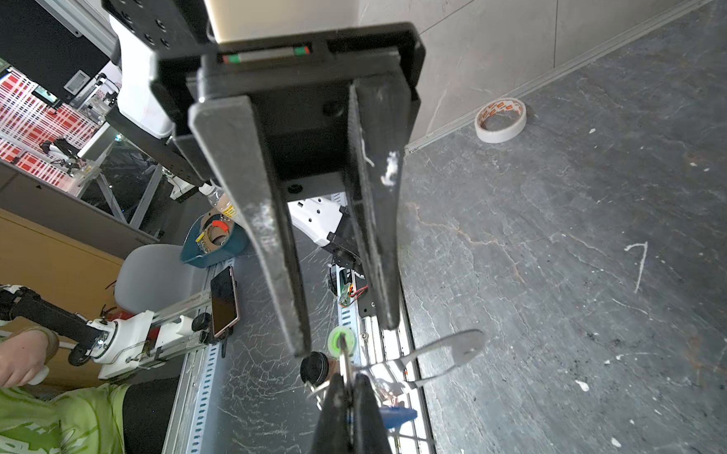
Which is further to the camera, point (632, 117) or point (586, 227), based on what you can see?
point (632, 117)

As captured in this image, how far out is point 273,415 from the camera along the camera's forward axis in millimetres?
497

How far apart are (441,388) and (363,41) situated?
1.399ft

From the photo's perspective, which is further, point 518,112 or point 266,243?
point 518,112

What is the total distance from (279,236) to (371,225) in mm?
30

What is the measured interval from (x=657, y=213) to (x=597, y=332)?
0.177 metres

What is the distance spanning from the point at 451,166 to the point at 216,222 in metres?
0.678

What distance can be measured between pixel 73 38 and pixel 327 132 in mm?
830

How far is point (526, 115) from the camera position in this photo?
1.845 ft

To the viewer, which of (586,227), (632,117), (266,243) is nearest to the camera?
(266,243)

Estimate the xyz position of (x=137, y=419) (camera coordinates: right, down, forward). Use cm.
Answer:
(-58.2, 46.5, 68.6)

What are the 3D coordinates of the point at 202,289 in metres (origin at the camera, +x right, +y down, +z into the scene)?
(-0.473, 0.171, 0.792)

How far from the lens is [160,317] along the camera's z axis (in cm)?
78.7

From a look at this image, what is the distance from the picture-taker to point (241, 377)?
1.870 feet

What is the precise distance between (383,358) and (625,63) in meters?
0.650

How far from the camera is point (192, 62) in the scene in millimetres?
94

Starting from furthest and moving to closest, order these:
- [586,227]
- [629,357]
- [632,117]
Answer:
[632,117] > [586,227] > [629,357]

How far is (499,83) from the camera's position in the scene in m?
0.655

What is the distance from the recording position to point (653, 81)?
1.575 feet

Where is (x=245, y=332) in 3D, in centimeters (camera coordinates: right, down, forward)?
(-27.1, 22.6, 62.4)

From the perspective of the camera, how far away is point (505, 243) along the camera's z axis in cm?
46.1

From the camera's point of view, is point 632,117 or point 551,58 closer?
point 632,117

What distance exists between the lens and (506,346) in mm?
392
